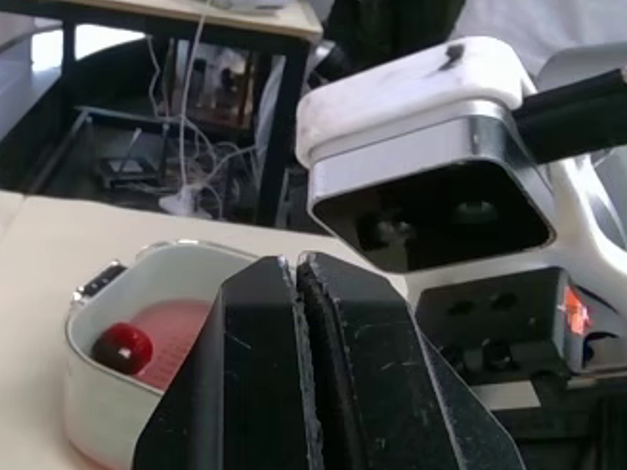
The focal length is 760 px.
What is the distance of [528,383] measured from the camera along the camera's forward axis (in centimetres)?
16.3

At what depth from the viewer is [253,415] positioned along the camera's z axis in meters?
0.065

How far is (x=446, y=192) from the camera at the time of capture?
14.6cm

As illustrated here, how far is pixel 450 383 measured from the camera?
71 mm

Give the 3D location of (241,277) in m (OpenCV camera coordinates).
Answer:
(-0.008, 0.005, 0.085)

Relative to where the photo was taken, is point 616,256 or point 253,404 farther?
point 616,256

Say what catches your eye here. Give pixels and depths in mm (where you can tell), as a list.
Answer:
- pink colander [178,331]
- white basin [98,415]: 361 mm

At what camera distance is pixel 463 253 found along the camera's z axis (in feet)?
0.545

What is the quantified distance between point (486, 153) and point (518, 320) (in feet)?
0.141

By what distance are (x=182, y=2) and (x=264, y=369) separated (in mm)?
1537

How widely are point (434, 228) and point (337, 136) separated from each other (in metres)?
0.028

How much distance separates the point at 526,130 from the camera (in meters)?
0.147

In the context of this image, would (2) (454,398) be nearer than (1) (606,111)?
Yes

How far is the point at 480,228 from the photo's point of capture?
15.7cm

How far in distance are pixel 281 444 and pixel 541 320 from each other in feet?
0.359

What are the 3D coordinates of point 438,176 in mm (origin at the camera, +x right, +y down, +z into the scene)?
(23, -11, 142)

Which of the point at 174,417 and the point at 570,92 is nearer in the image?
the point at 174,417

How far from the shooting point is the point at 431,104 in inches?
5.61
